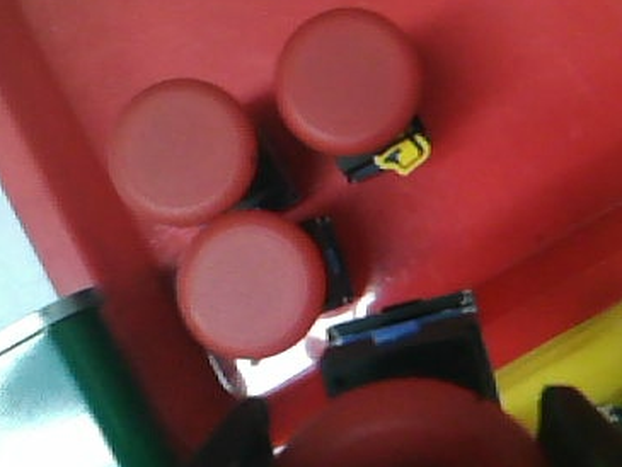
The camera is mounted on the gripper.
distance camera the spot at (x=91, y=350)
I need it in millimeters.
About 236 mm
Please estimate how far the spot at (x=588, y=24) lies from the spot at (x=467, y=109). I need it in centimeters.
About 5.1 cm
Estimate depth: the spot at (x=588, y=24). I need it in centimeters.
About 28.2 cm
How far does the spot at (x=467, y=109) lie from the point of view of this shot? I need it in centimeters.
About 28.7 cm
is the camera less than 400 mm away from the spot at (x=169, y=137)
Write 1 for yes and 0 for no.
1
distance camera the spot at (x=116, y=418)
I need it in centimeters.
About 23.2 cm
